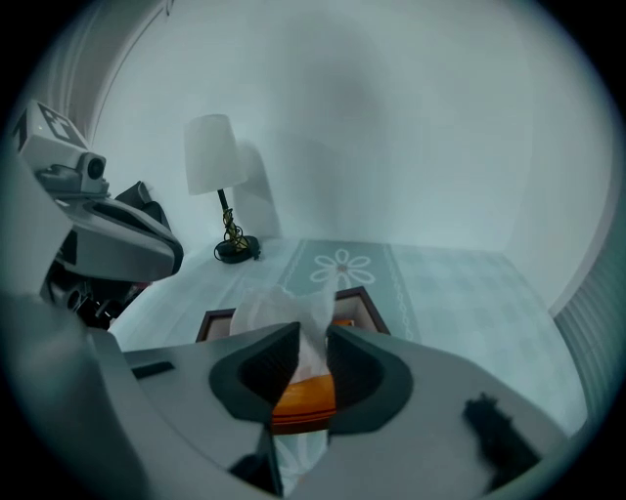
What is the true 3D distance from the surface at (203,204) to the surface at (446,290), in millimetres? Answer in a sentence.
The Euclidean distance from the surface at (203,204) to the surface at (446,290) measures 822 millimetres.
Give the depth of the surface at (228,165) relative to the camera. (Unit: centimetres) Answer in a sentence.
Measured from the camera, the surface at (228,165) is 28.6 centimetres away.
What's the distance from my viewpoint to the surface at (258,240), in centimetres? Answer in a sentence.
The depth of the surface at (258,240) is 51.2 centimetres.
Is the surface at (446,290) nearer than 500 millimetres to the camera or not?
Yes.
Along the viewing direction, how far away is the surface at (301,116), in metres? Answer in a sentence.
The surface at (301,116) lies at roughly 0.301 metres from the camera.
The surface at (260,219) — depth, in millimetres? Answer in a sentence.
The distance between the lens and the surface at (260,219) is 492 millimetres.
